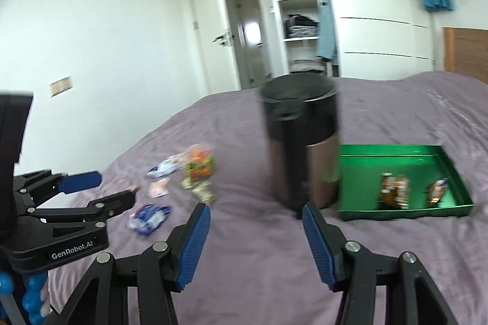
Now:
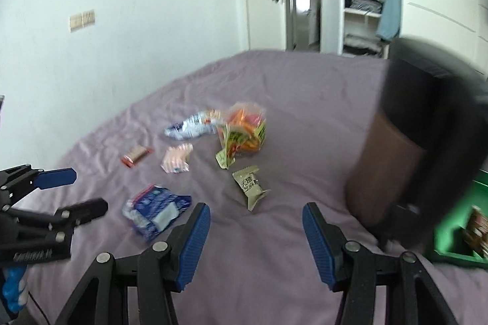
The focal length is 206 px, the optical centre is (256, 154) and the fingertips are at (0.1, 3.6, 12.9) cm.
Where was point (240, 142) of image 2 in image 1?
[195, 170]
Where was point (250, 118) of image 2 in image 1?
[202, 153]
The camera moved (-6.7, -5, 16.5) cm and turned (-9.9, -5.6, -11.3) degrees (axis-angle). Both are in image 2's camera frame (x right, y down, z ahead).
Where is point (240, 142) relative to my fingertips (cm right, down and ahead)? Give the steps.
Same point in image 1: (195, 170)
Lens distortion: too large to triangulate
Depth ≈ 31.4 cm
Right of the camera = (x − centre x) × depth / focal length = (240 − 256) × 31.4 / 206 = -2.4 cm
Down from the camera = (y − centre y) × depth / focal length = (142 − 154) × 31.4 / 206 = -1.8 cm
From the fingertips = (right, down, depth) − fingertips = (-2.4, -1.8, 31.4) − (0.1, 3.6, 12.9) = (-2.5, -5.4, 18.5) cm
Between the fingers? no
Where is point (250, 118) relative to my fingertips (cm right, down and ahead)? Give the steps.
Same point in image 1: (202, 153)
Lens distortion: too large to triangulate
Depth ≈ 33.9 cm
Right of the camera = (x − centre x) × depth / focal length = (250 − 256) × 33.9 / 206 = -1.0 cm
Down from the camera = (y − centre y) × depth / focal length = (118 − 154) × 33.9 / 206 = -5.9 cm
From the fingertips = (right, down, depth) − fingertips = (-1.0, -5.9, 33.9) − (0.1, 3.6, 12.9) = (-1.1, -9.5, 21.0) cm
Between the fingers? no
